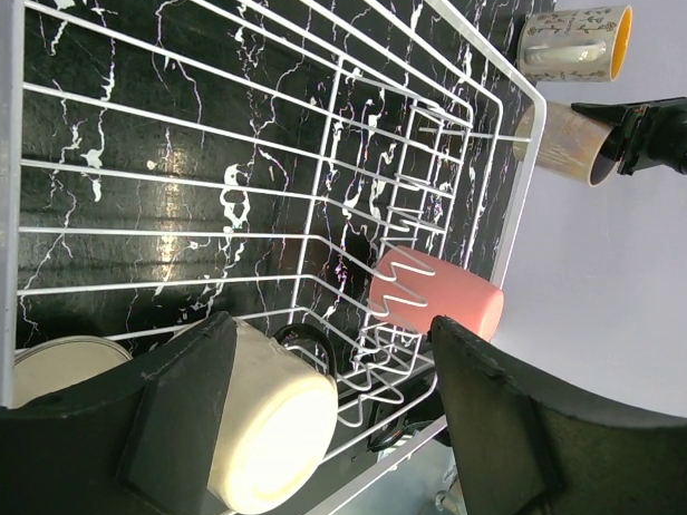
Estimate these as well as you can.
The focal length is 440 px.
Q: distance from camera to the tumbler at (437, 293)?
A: ~37.4 cm.
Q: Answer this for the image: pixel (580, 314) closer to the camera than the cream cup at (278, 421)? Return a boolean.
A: False
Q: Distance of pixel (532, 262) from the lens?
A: ~79.4 cm.
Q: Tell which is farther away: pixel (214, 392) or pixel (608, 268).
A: Pixel (608, 268).
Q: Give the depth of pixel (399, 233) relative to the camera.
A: ~47.5 cm.
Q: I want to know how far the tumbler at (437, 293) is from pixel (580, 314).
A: ~50.8 cm.
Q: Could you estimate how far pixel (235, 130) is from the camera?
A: ~28.1 cm.
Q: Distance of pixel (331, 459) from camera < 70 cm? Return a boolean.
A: True
